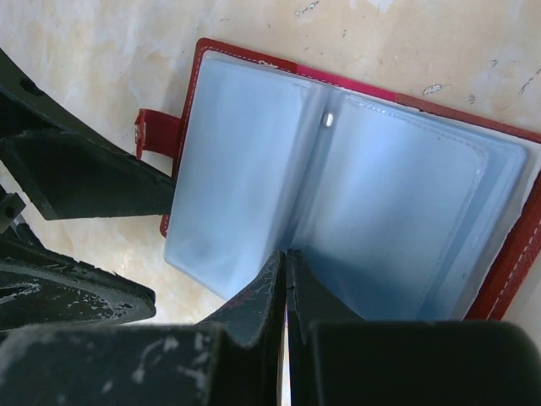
### How far apart, point to point, are the surface at x=430, y=132 and the surface at x=78, y=132? Reply in plain English.
I get 14.0 cm.

### How much further from the lens than the surface at x=78, y=132 is the surface at x=165, y=157? Reply in plain English.
4.4 cm.

### how far between the surface at x=166, y=205 and the surface at x=494, y=159
Reply in plain English.
Looks like 14.0 cm.

### What's the distance from my viewpoint to the surface at x=382, y=309? Reply in plain English.
I'd estimate 12.1 cm.

### Could you check which is nearer to the camera, the surface at x=60, y=41 or the surface at x=430, y=132? Reply in plain English.
That's the surface at x=430, y=132.

